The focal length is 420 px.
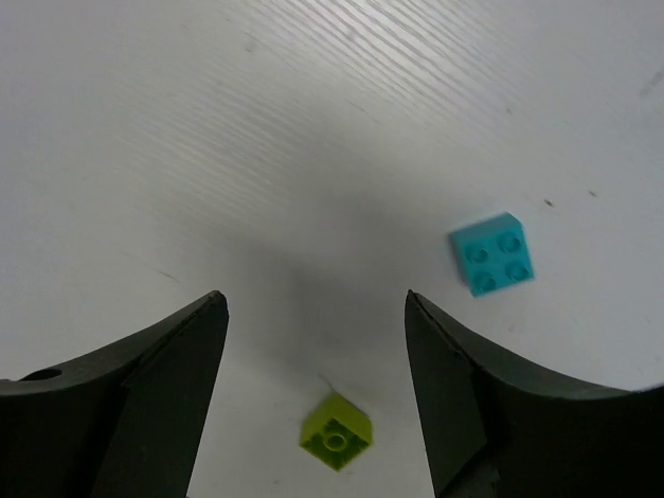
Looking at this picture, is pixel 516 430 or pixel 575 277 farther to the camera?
pixel 575 277

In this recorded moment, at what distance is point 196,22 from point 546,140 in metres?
0.175

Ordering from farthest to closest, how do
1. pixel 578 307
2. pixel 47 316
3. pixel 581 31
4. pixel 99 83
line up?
pixel 47 316 > pixel 578 307 > pixel 99 83 > pixel 581 31

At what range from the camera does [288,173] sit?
21.3 centimetres

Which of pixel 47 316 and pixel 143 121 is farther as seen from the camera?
pixel 47 316

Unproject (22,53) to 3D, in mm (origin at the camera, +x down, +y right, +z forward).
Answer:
(-95, -151, 202)

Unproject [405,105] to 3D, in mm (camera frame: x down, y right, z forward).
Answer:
(-69, 35, 199)

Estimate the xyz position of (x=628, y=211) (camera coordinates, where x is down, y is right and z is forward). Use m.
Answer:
(-0.019, 0.151, 0.208)

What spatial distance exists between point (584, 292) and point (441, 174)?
0.105 m

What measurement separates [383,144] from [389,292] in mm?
81

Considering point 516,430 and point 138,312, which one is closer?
point 516,430

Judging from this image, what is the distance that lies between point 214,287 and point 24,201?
0.374ft

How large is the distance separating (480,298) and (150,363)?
7.33 inches

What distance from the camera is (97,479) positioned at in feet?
0.232

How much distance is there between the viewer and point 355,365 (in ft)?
0.818

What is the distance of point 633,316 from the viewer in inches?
8.95

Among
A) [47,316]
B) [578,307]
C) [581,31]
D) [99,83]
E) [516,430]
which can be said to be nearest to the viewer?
[516,430]

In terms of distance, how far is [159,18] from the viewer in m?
0.193

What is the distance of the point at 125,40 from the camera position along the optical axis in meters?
0.197

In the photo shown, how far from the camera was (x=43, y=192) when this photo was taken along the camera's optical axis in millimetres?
225

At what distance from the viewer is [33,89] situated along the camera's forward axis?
0.681ft

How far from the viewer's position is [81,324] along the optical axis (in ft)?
0.830

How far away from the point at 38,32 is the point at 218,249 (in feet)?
0.439
